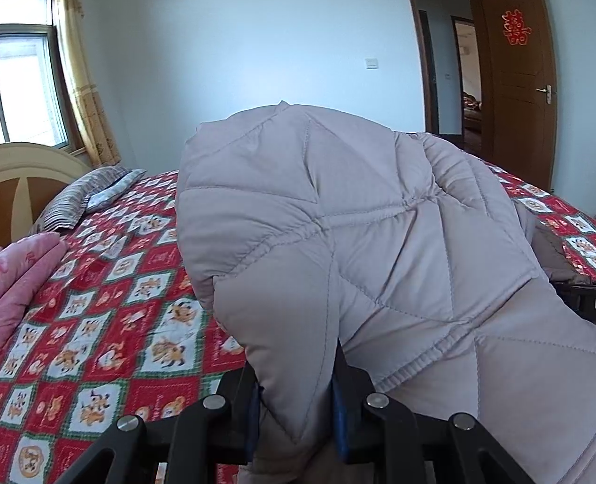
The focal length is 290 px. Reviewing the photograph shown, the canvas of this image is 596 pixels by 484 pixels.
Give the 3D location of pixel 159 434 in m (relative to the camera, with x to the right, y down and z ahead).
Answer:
(-0.038, 0.051, 0.058)

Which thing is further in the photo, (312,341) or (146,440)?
(312,341)

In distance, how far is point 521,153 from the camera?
73.35 inches

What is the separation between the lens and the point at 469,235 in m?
0.121

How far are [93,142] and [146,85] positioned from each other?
78.4cm

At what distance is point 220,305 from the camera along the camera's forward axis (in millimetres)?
104

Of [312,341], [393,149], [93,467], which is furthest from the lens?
[393,149]

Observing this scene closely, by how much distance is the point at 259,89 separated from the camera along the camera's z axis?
1.986 metres

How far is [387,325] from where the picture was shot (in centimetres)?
10.7

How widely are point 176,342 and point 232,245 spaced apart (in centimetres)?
29.1

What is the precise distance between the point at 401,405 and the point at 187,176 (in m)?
0.134

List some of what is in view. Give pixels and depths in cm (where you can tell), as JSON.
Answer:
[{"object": "pale pinkish-grey quilted puffer coat", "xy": [365, 248], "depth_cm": 11.9}, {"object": "striped pillow", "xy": [69, 201], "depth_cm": 93.4}, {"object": "open brown door", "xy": [520, 74]}]

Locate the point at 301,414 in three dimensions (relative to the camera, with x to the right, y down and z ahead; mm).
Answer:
(1, 55, 81)

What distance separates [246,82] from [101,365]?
216.0 cm

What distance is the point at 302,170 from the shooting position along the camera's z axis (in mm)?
135

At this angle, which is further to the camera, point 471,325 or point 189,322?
point 189,322

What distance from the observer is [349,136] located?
0.155 meters

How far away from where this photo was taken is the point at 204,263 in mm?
116
